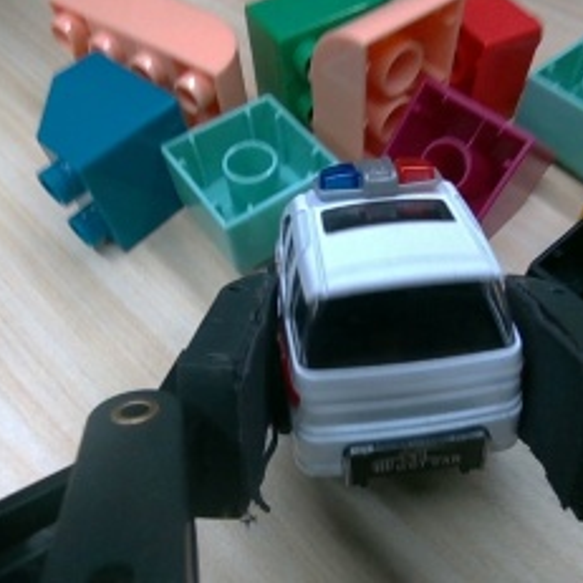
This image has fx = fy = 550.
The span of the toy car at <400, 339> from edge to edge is 3.2cm.
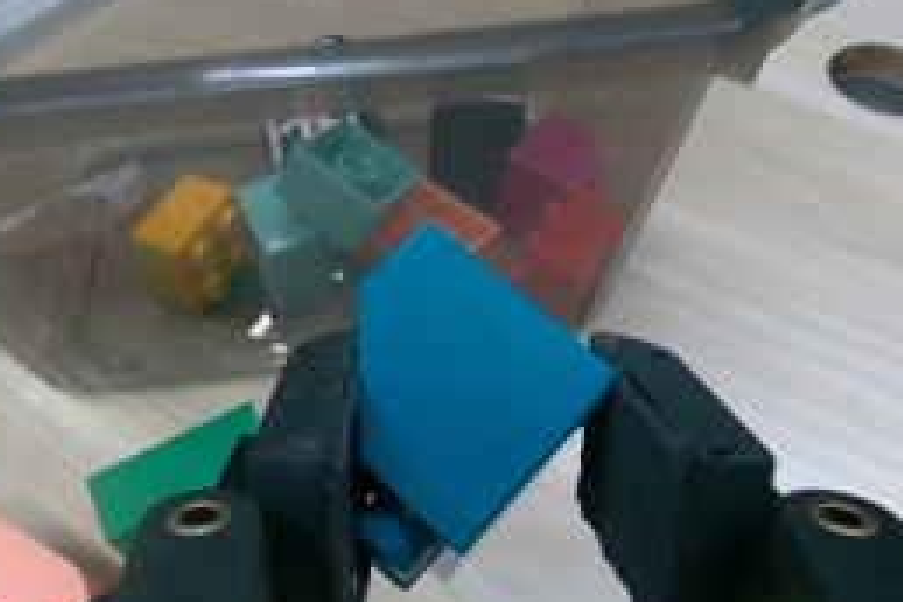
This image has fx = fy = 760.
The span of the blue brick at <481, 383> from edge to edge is 2.9cm.
